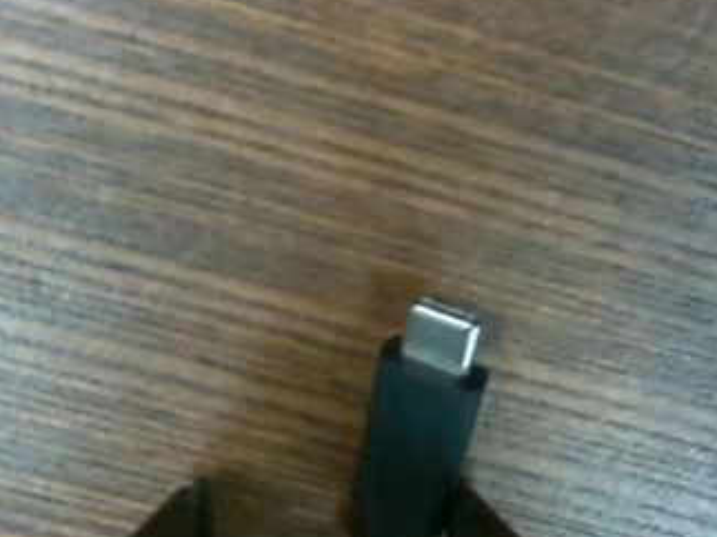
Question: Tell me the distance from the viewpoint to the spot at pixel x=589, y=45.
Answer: roughly 0.074 m

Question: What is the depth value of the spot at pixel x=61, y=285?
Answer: roughly 0.084 m

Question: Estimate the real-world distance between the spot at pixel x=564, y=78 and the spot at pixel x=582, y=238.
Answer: roughly 0.018 m

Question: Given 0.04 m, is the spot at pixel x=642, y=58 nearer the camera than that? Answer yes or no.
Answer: no

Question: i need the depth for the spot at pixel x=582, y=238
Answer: roughly 0.081 m

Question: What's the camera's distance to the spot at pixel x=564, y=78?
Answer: roughly 0.075 m

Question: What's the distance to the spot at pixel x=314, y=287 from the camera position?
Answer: roughly 0.084 m

